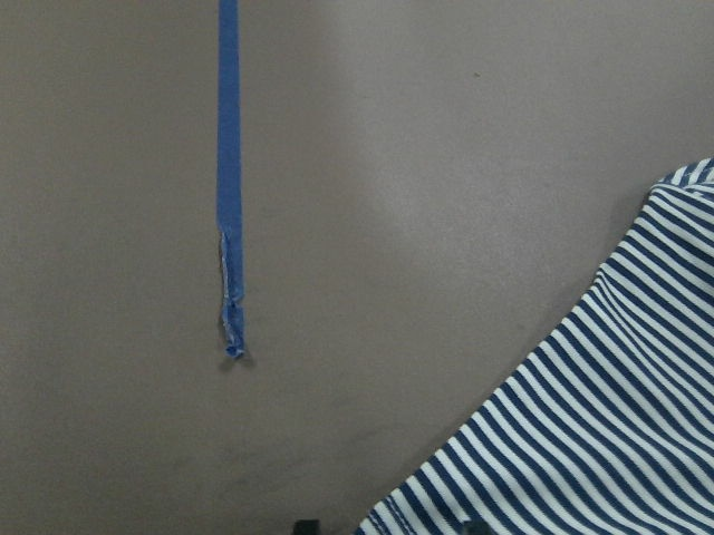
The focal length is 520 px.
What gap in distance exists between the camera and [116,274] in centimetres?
19.6

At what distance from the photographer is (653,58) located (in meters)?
0.276

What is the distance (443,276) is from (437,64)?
0.404 ft

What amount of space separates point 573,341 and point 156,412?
14.8 cm

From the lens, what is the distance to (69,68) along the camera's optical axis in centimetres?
24.7

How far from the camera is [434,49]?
0.268m

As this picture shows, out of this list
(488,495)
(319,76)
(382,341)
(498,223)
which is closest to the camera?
(488,495)

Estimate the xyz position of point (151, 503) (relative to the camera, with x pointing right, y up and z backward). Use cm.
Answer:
(-6.3, -7.1, -15.9)

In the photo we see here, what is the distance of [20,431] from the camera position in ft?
0.547

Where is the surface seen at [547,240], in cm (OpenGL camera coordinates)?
(7.8, 1.3, -21.5)

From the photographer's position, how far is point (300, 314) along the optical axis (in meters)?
0.192

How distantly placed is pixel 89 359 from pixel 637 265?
0.210 meters

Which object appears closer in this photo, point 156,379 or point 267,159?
point 156,379

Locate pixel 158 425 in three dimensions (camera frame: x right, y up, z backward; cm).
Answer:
(-6.5, -5.1, -17.0)

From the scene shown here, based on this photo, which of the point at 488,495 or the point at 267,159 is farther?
the point at 267,159

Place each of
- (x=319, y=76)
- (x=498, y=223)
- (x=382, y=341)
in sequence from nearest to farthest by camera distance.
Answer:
1. (x=382, y=341)
2. (x=498, y=223)
3. (x=319, y=76)

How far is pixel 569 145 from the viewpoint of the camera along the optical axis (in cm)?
24.1

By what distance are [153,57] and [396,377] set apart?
195 millimetres

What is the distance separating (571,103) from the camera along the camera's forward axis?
25.6 cm

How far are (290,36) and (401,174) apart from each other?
102mm

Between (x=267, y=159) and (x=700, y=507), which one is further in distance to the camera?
(x=267, y=159)

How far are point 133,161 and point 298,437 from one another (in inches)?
5.42

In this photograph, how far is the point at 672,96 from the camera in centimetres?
26.2
